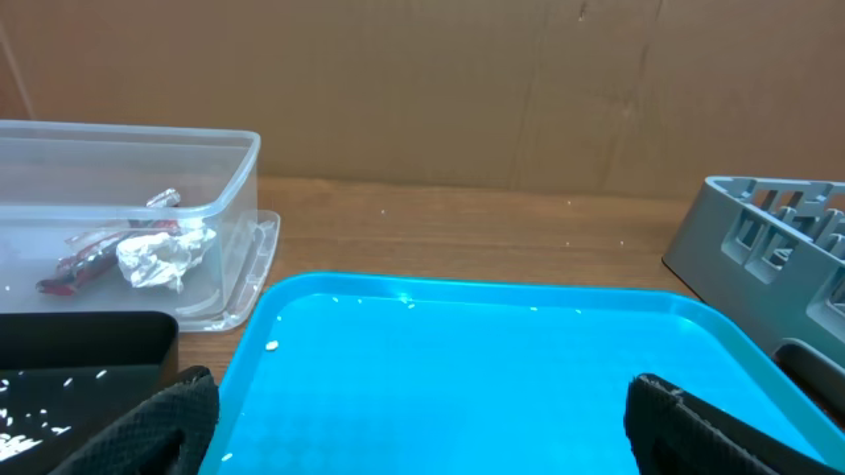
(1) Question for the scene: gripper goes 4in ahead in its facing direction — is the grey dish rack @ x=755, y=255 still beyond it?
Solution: Yes
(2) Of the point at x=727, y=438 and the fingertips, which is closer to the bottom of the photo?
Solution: The point at x=727, y=438
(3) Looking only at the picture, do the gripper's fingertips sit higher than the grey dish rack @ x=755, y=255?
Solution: No
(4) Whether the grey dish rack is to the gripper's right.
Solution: Yes
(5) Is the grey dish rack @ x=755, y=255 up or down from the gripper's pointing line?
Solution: Down
